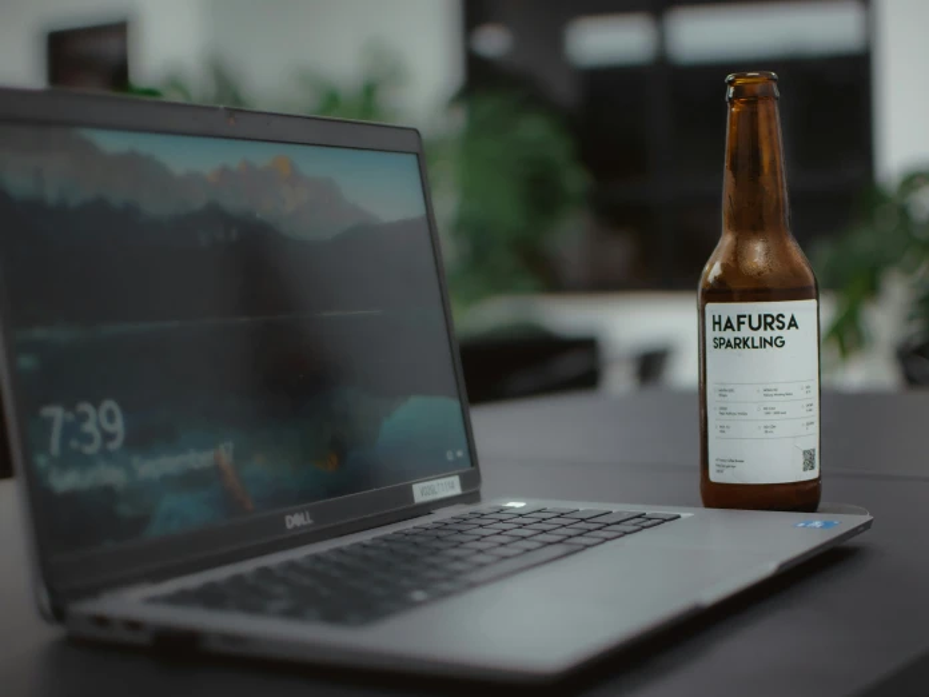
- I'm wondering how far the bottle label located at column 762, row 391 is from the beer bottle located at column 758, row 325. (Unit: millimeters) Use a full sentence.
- Going straight from the beer bottle located at column 758, row 325 to the bottle label located at column 762, row 391 covers 35 millimeters.
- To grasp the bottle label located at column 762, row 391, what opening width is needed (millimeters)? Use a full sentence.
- The real-world width of the bottle label located at column 762, row 391 is close to 59 millimeters.
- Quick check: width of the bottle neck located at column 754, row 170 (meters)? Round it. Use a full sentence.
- Side to side, the width of the bottle neck located at column 754, row 170 is about 0.03 meters.
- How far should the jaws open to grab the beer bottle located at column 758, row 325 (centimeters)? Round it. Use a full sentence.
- The width of the beer bottle located at column 758, row 325 is 6 centimeters.
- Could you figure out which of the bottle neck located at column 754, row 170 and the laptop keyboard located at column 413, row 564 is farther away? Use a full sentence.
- Depth comparison of the bottle neck located at column 754, row 170 and the laptop keyboard located at column 413, row 564: the farther is the bottle neck.
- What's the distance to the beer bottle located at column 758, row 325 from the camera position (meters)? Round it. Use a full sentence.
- Looking through the camera, the beer bottle located at column 758, row 325 is about 0.93 meters away.
